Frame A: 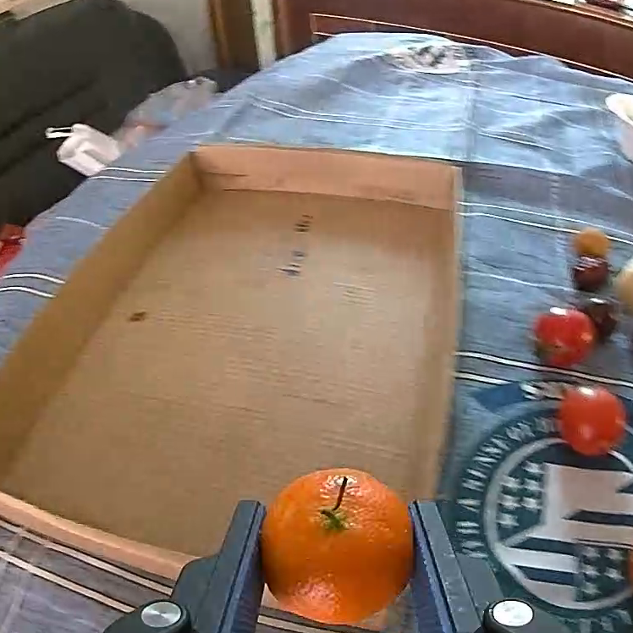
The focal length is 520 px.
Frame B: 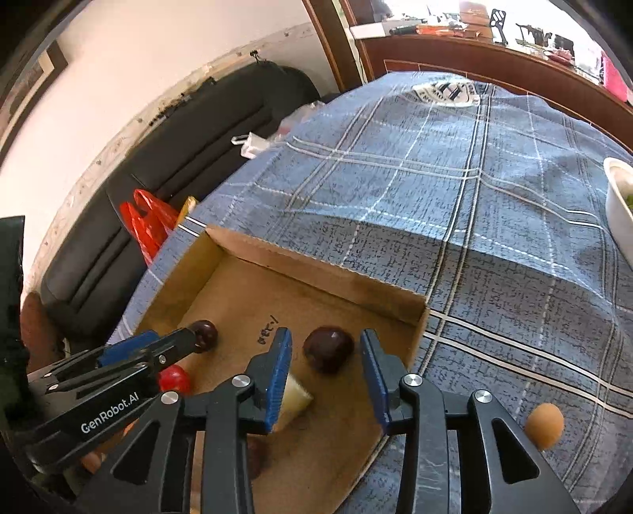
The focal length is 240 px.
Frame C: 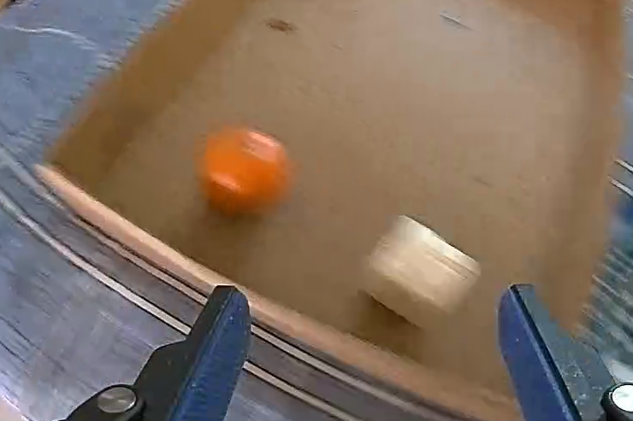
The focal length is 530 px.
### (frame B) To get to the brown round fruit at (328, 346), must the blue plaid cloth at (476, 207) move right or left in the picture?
Left.

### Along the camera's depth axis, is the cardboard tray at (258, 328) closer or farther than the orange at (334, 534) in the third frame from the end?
Farther.

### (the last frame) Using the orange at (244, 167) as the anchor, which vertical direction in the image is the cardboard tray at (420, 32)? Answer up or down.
Up.

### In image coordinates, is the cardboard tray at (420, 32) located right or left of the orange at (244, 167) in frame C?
Right.

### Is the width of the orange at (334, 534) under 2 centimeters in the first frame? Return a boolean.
False

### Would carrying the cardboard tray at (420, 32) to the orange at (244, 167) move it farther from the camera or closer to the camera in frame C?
Closer.

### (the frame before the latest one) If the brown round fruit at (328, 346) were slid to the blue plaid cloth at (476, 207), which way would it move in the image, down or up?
Up.

